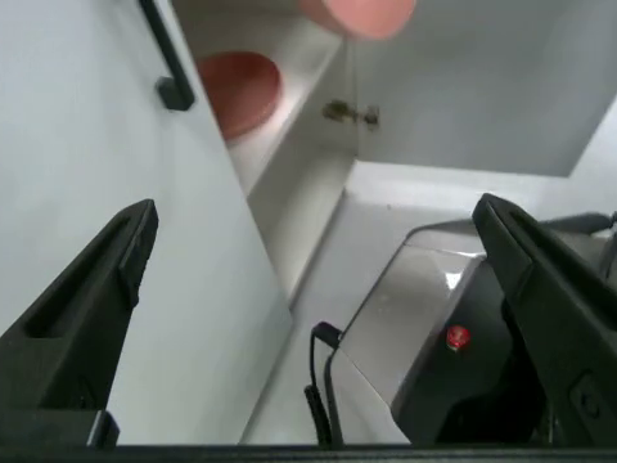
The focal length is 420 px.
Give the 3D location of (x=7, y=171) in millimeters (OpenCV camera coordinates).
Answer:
(-135, -27, 182)

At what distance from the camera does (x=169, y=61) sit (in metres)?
0.253

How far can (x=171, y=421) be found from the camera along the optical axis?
1.189 feet

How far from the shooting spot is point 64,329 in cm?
8.1

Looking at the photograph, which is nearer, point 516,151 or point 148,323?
point 148,323

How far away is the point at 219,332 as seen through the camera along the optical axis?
1.328ft

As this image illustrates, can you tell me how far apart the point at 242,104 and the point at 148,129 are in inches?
10.36

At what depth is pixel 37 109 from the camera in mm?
188

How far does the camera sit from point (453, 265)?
0.563 meters

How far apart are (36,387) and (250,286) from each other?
1.257ft

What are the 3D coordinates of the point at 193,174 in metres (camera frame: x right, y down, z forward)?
(-0.086, -0.042, 0.309)

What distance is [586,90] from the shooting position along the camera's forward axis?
0.643m

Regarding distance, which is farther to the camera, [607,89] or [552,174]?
[552,174]

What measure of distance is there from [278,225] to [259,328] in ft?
0.923

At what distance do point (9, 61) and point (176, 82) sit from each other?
106 mm

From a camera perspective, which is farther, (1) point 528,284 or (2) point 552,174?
(2) point 552,174

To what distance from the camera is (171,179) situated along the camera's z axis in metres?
0.287

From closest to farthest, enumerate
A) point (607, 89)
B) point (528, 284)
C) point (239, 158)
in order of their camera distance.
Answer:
point (528, 284) < point (239, 158) < point (607, 89)

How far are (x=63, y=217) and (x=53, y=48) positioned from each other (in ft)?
0.269

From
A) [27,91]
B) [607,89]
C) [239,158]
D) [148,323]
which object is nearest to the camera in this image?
[27,91]

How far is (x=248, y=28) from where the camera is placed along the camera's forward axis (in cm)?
62.6

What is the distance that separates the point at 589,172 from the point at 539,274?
841 millimetres

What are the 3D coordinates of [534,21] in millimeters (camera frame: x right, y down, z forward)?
(300, -280, 579)
